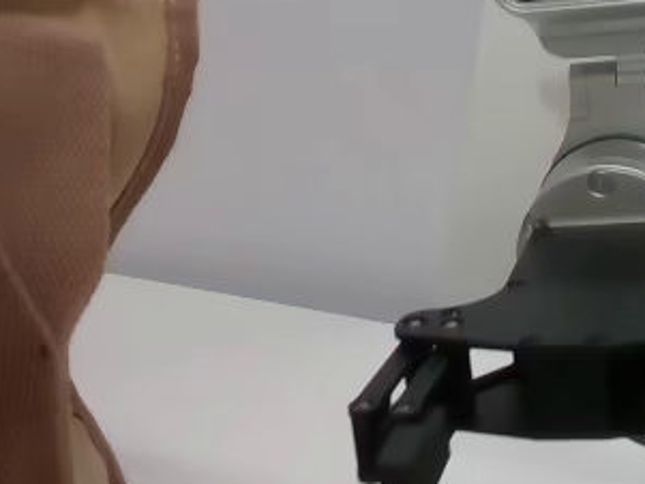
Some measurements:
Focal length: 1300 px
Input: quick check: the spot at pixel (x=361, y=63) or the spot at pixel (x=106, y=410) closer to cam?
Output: spot at pixel (x=106, y=410)
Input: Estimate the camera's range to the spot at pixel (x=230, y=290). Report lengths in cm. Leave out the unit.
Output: 84.7
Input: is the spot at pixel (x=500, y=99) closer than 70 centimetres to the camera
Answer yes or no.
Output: no
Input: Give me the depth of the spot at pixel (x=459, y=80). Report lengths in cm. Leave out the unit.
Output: 80.4
